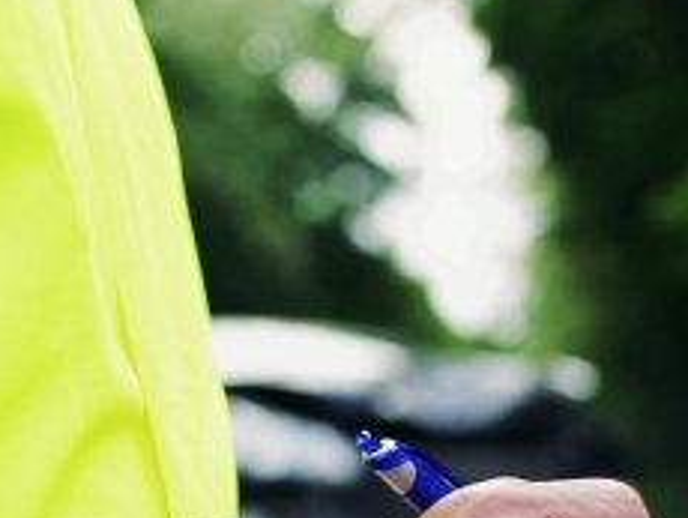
**Give me the depth of the pen @ (408, 471). Measure in centimeters.**
Somewhere near 89.8 cm.

